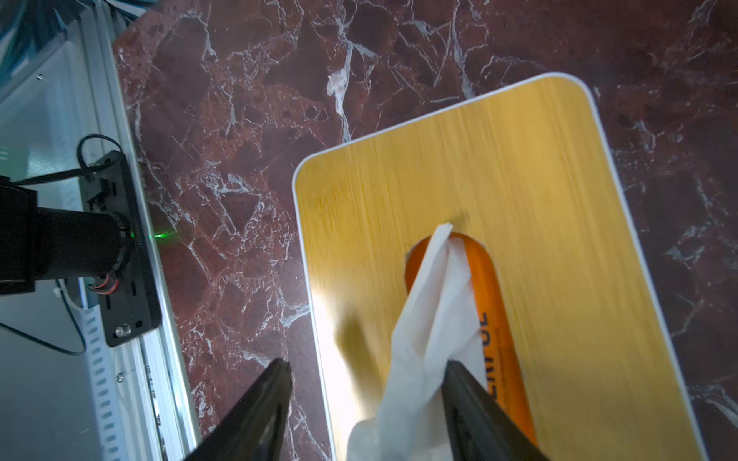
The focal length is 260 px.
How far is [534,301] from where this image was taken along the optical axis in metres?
0.097

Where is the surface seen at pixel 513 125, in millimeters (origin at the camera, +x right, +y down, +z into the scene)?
(60, -37, 103)

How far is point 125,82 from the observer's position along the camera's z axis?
1.049 ft

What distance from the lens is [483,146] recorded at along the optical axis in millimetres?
106

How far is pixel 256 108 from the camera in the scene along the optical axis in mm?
258

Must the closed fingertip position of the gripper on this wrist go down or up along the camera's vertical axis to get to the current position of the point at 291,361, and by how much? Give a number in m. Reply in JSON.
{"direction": "down", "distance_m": 0.060}

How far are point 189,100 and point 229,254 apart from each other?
6.66 inches

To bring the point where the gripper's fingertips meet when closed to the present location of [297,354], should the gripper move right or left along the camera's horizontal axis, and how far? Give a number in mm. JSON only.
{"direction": "left", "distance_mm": 58}

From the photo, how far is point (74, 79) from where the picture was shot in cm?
34.6

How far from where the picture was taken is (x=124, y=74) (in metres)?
0.321

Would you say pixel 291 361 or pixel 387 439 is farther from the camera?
pixel 291 361

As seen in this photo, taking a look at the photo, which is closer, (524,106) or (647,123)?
(524,106)

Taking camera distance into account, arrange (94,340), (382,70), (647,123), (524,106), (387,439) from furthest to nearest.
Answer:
(94,340) > (382,70) > (647,123) > (524,106) > (387,439)

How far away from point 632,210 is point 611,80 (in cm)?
8.3

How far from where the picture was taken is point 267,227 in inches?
9.64

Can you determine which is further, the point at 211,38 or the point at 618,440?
the point at 211,38

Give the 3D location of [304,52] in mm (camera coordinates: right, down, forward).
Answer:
(-55, -154, 247)

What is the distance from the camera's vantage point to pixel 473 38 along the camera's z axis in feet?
0.663

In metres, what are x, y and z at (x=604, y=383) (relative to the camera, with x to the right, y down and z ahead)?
(0.083, 0.050, 0.089)

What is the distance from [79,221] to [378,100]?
300mm

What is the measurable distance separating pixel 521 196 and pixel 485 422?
7.4 cm

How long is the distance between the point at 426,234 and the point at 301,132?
0.177 metres

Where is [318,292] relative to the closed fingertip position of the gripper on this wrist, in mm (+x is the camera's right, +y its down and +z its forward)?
(-22, -22, 27)

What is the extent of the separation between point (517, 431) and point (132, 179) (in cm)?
39.9

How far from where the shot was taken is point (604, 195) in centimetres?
9.2

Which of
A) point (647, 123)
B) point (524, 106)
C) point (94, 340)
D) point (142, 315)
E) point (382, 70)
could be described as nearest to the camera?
point (524, 106)

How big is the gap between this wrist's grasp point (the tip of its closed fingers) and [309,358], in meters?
0.147
